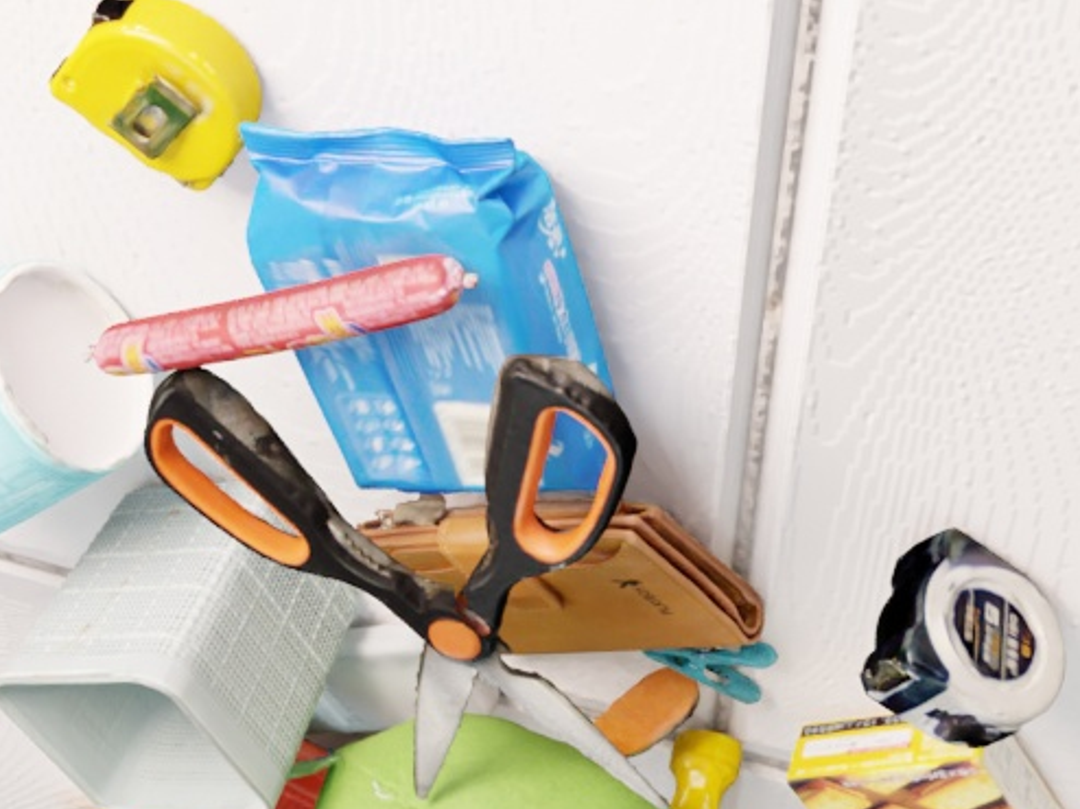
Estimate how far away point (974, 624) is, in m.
0.681
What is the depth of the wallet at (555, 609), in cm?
74.5
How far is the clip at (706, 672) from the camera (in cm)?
79.0
